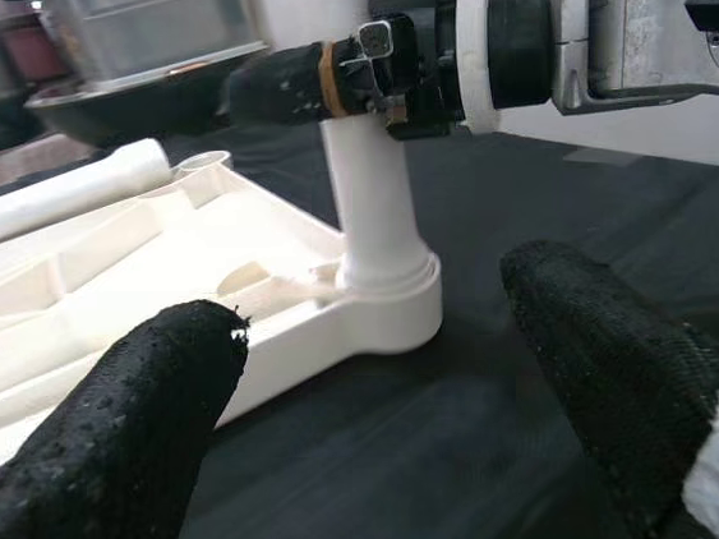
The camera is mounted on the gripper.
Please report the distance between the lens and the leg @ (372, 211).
0.241 meters

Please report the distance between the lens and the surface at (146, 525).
0.065 meters

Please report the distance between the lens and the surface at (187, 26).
0.789 meters

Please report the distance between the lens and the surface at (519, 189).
0.429 meters

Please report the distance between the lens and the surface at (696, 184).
0.386 meters

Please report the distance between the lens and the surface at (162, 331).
0.076 meters

